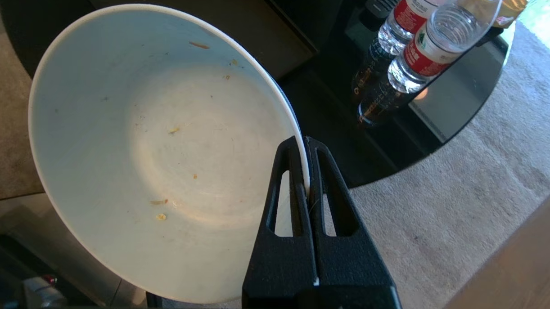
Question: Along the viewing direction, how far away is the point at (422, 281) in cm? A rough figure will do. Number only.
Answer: 80

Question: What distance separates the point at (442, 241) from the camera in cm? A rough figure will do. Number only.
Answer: 84

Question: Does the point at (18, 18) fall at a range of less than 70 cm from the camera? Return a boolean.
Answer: True

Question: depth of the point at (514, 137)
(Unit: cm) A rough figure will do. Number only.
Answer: 95

